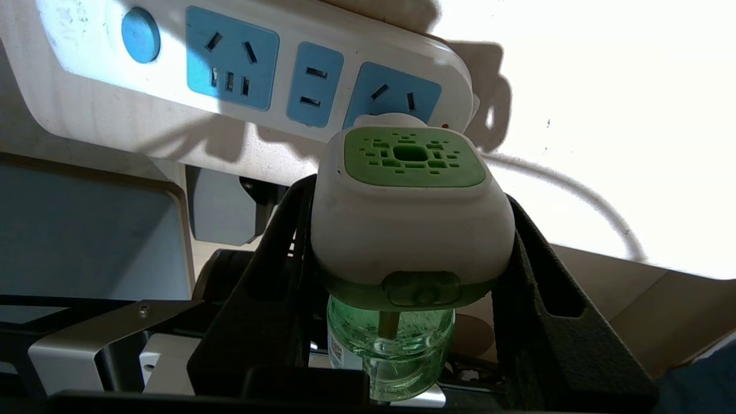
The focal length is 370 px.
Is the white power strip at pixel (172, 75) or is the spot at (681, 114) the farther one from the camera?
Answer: the spot at (681, 114)
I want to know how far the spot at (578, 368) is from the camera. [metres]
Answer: ~0.071 metres
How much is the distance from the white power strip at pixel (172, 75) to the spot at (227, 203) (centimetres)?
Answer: ~73.9 centimetres
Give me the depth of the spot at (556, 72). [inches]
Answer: ~7.5 inches
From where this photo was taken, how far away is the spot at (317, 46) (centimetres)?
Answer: ~16.2 centimetres
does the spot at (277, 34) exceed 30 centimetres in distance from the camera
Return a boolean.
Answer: false
